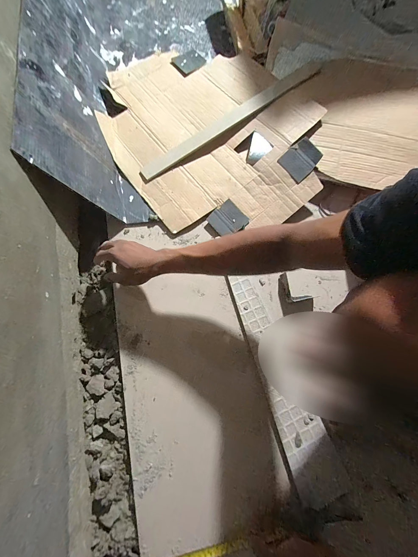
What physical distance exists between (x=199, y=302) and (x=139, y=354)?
0.568 feet

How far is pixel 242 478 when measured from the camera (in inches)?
18.11

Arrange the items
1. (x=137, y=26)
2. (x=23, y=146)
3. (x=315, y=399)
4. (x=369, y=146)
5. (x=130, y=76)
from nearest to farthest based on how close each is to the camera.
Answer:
(x=23, y=146) → (x=315, y=399) → (x=369, y=146) → (x=130, y=76) → (x=137, y=26)

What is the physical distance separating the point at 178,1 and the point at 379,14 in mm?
651

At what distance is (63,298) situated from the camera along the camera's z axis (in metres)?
0.444

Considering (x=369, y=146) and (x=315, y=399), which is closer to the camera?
(x=315, y=399)

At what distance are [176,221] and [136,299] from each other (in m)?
0.217

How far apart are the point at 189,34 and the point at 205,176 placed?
57.5 cm

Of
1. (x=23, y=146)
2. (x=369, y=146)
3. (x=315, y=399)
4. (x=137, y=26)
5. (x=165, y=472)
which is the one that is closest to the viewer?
(x=23, y=146)

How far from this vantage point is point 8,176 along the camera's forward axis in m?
0.352

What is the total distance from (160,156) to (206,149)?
0.416ft

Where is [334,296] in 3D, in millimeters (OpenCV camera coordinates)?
(307, 45, 575)

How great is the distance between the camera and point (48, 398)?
348 mm

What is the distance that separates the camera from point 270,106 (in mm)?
630

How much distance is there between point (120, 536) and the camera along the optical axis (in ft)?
1.435

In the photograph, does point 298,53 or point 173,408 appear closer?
point 173,408

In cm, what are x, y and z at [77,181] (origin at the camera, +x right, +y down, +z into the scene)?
(-26.6, -19.6, 47.7)

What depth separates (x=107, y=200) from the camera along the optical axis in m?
0.551

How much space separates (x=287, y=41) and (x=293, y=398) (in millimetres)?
953

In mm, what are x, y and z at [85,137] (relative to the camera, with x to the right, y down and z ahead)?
(-281, -321, 538)

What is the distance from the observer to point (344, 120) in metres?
0.620

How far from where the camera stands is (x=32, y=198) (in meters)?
0.400

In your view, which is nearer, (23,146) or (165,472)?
(23,146)
